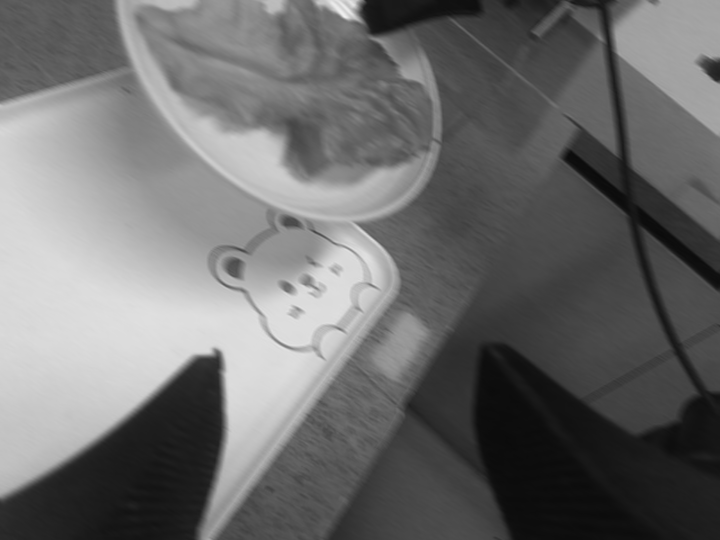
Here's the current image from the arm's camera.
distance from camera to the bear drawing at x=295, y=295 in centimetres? It's roughly 37 centimetres from the lens.
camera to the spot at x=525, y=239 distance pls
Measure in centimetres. Estimated at 99 centimetres.
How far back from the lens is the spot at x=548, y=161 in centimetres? About 71 centimetres.
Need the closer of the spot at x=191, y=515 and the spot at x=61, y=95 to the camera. The spot at x=191, y=515 is closer.
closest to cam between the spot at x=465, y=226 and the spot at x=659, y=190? Pretty sure it's the spot at x=465, y=226.
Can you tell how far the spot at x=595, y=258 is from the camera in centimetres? 95 centimetres or so.
